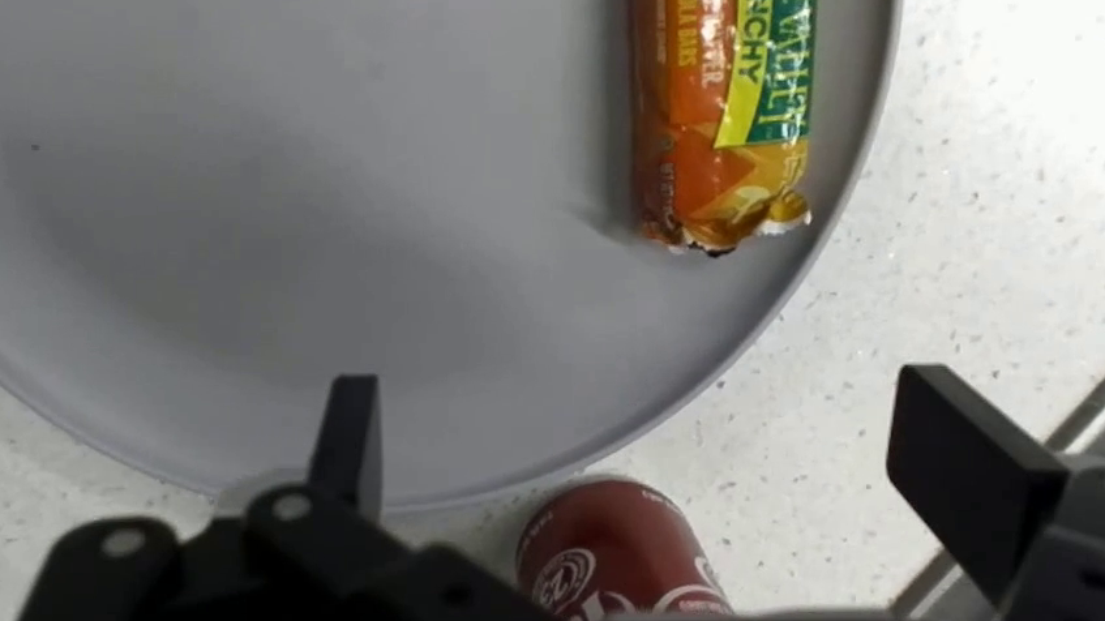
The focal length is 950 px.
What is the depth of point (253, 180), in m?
0.254
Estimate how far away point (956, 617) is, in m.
0.324
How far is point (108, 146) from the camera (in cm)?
24.8
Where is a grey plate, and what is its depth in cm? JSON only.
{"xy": [214, 75], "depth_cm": 24.4}
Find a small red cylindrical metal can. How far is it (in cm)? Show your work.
Position in the image: (613, 561)
Opposite edges: (517, 562), (699, 543)
Size in pixels = √((699 - 517)² + (562 - 543)²) = 183 px
True size ≈ 5.4 cm
Depth = focal length × true size / size in pixels = 950 × 5.4 / 183 = 28.0 cm
